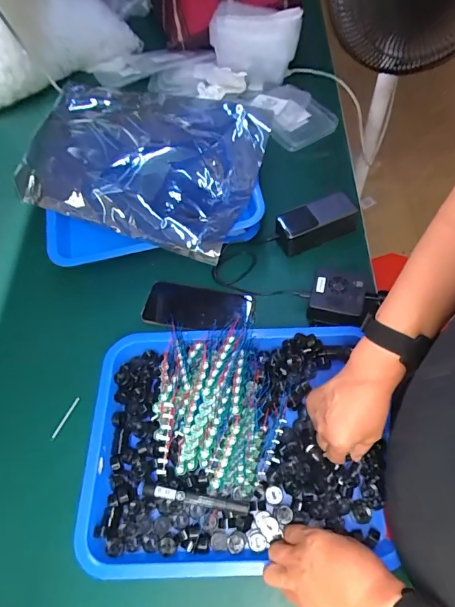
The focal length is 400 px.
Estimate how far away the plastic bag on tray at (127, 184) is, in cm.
60.7
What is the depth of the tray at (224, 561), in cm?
49.9
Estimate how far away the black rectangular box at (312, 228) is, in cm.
65.8
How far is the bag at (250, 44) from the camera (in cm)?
74.9
